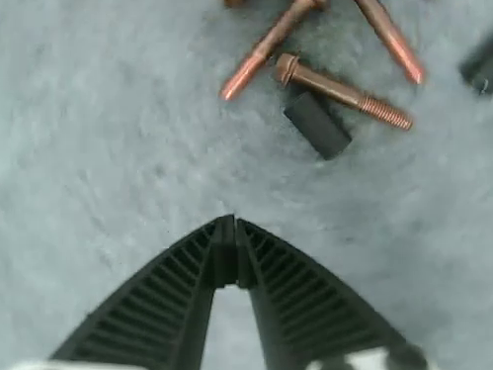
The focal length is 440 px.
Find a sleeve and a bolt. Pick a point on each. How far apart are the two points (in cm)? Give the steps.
Sleeve: at (316, 123), depth ≈ 22.2 cm
Bolt: at (343, 95), depth ≈ 22.5 cm
Offset in the image plane ≈ 2.0 cm
Depth offset = 22.5 - 22.2 = 0.3 cm
Distance = √(offset in the image plane² + depth offset²) = √(2.0² + 0.3²) = 2.0 cm
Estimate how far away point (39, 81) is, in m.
0.251
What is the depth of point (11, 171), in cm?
25.5
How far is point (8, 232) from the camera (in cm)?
25.7
